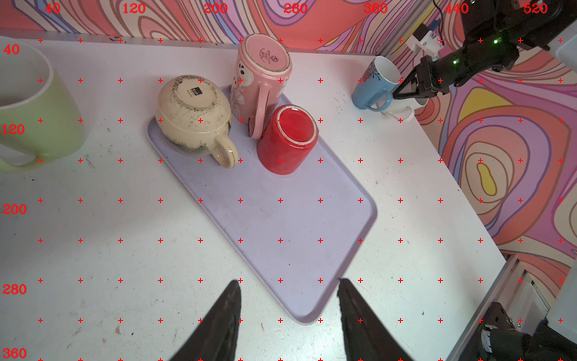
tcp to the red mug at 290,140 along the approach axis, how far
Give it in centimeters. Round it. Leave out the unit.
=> 23
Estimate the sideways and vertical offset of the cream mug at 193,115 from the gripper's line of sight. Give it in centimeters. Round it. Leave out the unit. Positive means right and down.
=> [-12, -4]
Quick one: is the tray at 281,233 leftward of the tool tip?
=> Yep.
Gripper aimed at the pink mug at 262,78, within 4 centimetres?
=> Nope.
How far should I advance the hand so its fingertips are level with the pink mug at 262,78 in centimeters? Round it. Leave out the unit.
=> 27
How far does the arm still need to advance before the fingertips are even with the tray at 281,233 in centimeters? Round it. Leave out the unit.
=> 20
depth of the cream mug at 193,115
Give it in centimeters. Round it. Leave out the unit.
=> 26
